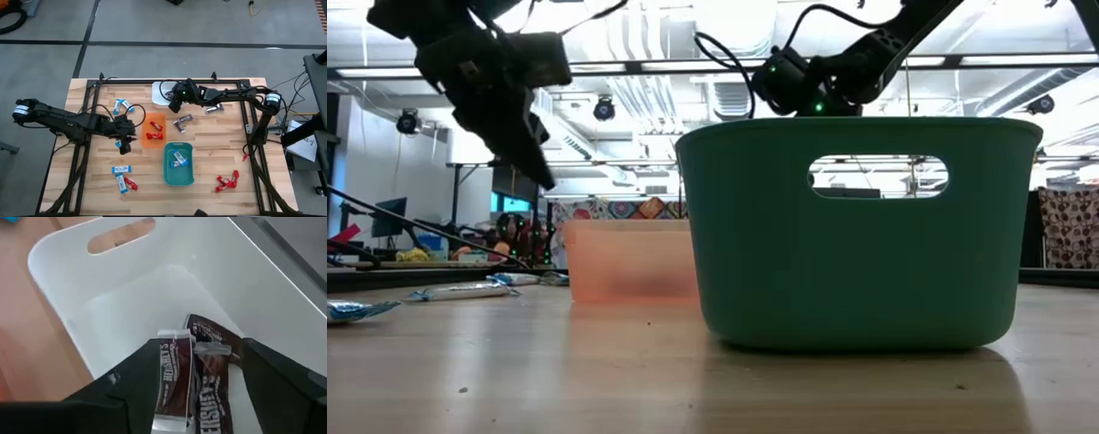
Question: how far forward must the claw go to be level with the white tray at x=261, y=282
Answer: Approximately 85 millimeters.

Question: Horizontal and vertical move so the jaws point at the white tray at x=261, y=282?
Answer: Translate 47 millimeters right and 10 millimeters up.

